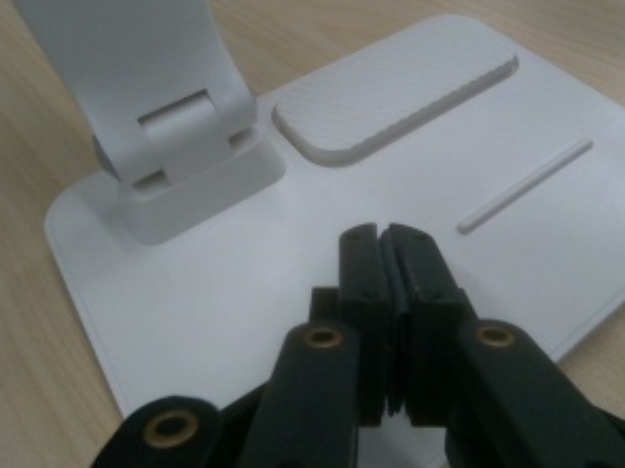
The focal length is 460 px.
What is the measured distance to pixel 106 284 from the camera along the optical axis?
12.2cm

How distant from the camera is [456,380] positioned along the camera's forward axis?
0.221 feet

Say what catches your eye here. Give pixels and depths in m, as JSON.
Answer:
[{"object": "hinge", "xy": [183, 155], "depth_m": 0.117}]

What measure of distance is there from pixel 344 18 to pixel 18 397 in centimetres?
20.0

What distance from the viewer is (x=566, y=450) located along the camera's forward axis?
46mm

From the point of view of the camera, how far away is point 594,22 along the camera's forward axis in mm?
203

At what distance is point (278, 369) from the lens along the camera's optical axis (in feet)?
0.20

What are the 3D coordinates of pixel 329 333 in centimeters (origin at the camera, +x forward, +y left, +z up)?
(6.9, -0.3, -1.5)

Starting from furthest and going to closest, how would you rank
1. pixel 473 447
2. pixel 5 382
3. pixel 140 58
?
pixel 5 382 > pixel 140 58 > pixel 473 447

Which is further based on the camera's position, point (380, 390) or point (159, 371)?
point (159, 371)

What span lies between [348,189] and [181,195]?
0.150 feet

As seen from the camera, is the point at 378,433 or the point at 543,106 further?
the point at 543,106

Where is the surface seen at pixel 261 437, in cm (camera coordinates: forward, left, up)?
(5.1, 0.5, -2.2)

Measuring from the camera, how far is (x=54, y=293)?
0.465 ft

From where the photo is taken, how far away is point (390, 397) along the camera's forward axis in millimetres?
79

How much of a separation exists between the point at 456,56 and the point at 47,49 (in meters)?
0.12

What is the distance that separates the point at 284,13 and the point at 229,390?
19.5cm

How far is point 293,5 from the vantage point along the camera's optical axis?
23.5cm
